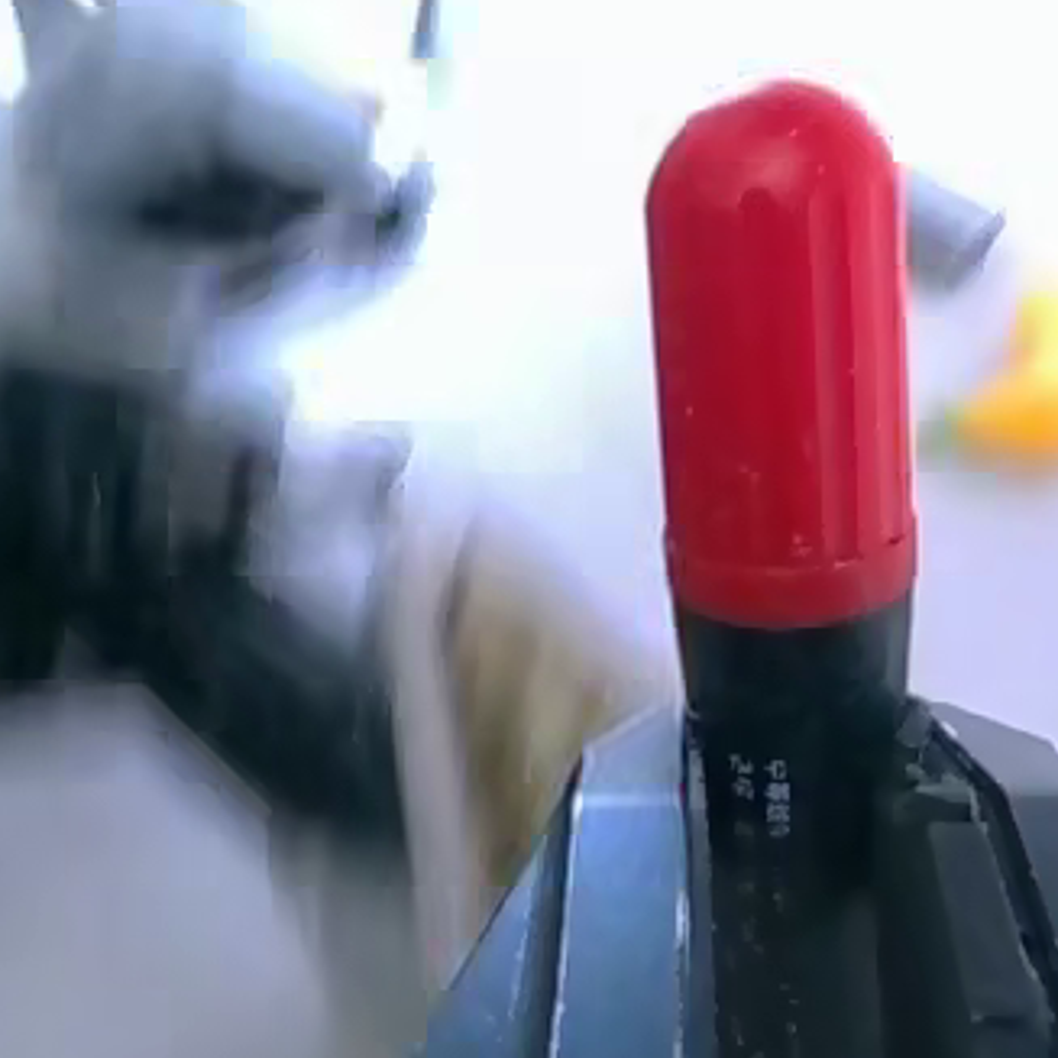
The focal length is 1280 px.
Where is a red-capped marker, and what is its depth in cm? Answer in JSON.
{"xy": [774, 192], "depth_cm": 7.8}
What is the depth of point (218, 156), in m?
0.176
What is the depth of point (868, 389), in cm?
8.3
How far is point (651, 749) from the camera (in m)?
0.088
